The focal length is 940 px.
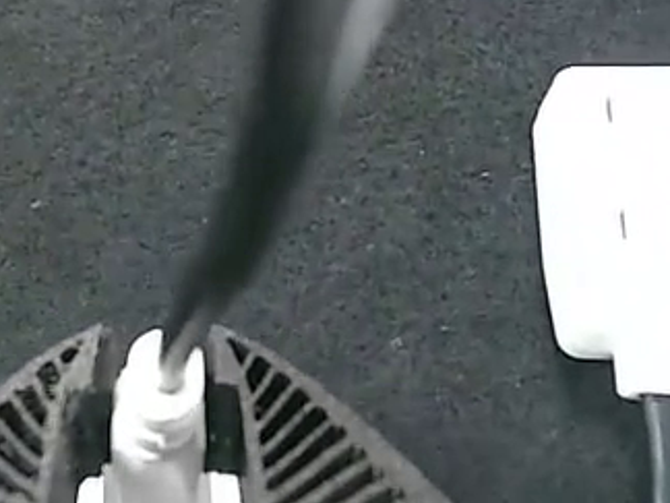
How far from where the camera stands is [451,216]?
0.176 meters

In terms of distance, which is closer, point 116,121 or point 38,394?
point 38,394

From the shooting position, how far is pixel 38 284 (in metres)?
0.169

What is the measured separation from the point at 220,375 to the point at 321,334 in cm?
4.7

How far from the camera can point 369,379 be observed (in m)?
0.165

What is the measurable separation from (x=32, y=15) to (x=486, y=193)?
0.326 feet

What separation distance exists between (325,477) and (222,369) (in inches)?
0.99

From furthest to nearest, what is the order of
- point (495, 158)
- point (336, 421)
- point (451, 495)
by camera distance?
1. point (495, 158)
2. point (451, 495)
3. point (336, 421)

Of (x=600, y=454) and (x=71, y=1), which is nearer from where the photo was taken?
(x=600, y=454)

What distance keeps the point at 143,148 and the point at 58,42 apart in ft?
0.102

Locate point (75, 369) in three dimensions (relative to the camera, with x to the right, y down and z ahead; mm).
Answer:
(-34, 15, 119)

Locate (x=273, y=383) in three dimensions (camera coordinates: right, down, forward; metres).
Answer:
(-0.008, 0.017, 0.120)

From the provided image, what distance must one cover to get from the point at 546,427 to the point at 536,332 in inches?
0.65

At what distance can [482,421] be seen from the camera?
16.3 cm

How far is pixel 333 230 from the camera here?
174mm

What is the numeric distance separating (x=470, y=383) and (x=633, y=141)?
0.049 metres

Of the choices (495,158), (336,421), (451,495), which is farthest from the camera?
(495,158)

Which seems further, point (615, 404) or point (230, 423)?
point (615, 404)

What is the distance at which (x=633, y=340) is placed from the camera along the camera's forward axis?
15.7 cm

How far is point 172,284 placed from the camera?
17.0cm

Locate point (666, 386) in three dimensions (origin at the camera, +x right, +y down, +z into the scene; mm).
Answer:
(52, 21, 156)

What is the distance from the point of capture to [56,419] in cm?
10.8

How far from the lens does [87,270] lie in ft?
0.560
